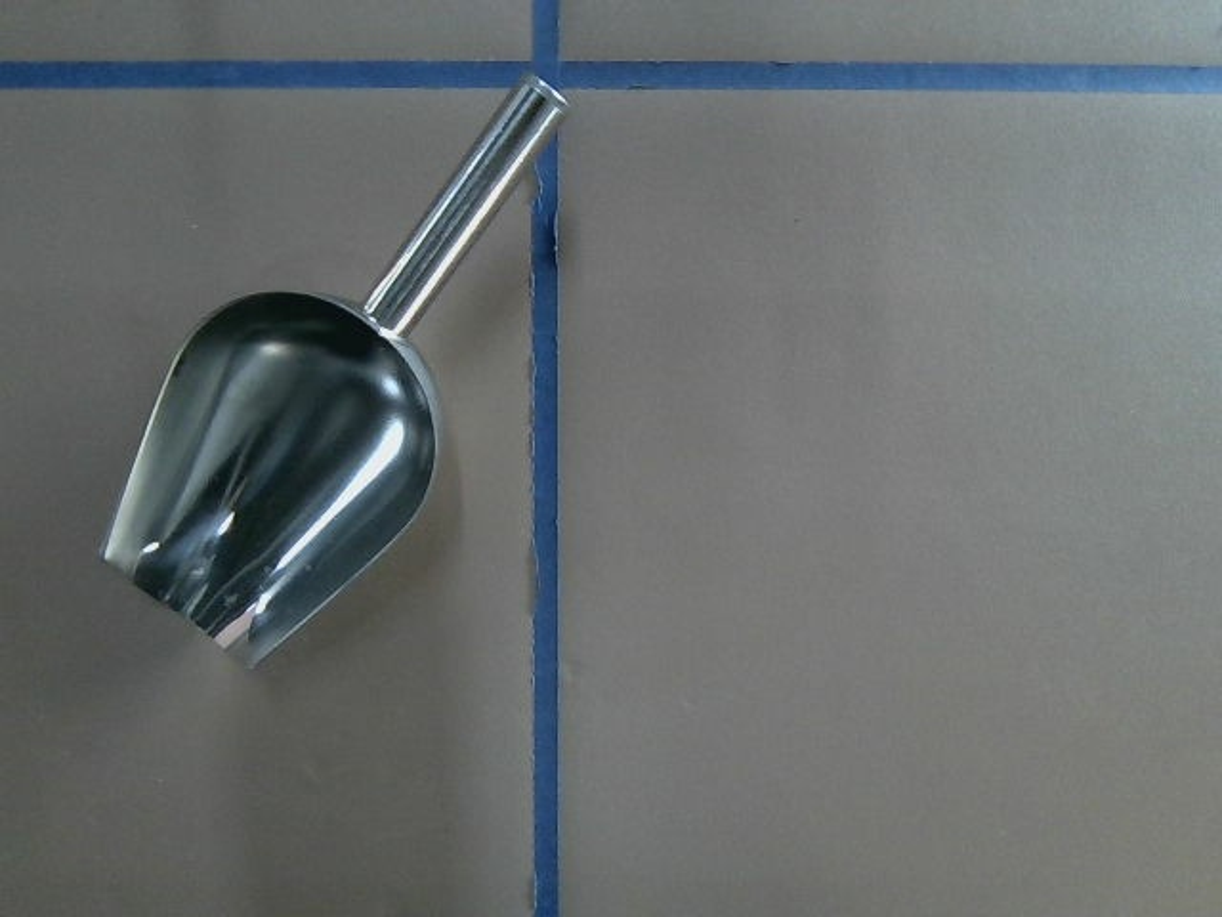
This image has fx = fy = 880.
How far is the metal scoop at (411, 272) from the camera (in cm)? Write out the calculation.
Actual size ~ 23.0 cm
Edge pixels: (171, 609), (546, 84)
Size in pixels = sqrt((546 - 171)**2 + (609 - 84)**2) = 645 px
Distance = focal length * actual size / size in pixels = 880 * 23.0 / 645 = 31.4 cm
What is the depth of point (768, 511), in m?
0.346
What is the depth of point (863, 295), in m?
0.340
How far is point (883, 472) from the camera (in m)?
0.345
